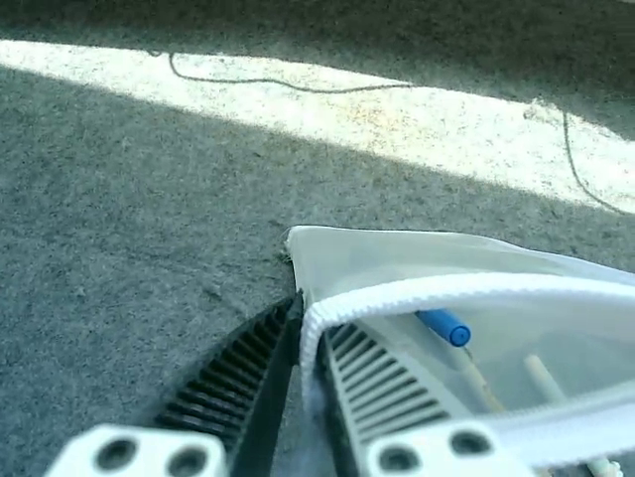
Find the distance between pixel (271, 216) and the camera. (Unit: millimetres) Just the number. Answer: 317
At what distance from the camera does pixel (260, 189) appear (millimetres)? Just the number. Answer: 324
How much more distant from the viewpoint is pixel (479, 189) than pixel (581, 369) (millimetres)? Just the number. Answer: 50
